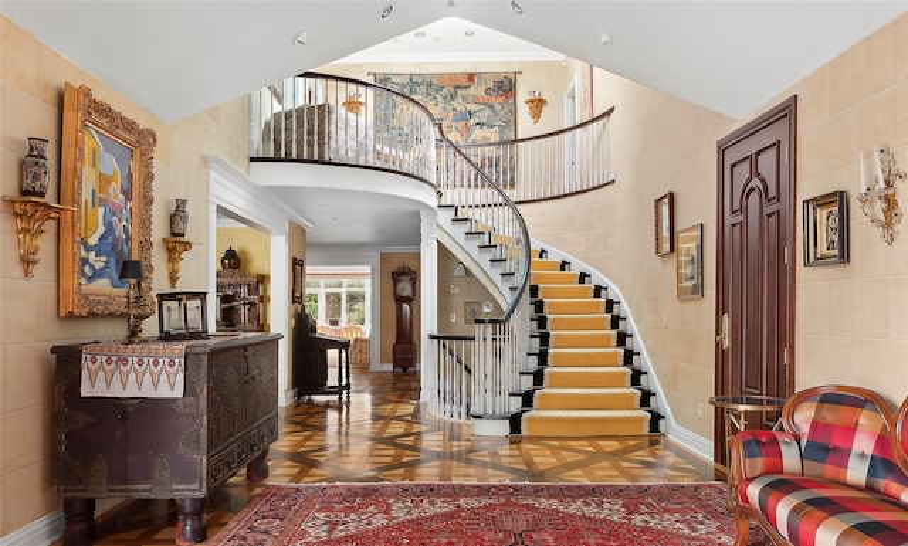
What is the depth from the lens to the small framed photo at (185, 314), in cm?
406.2
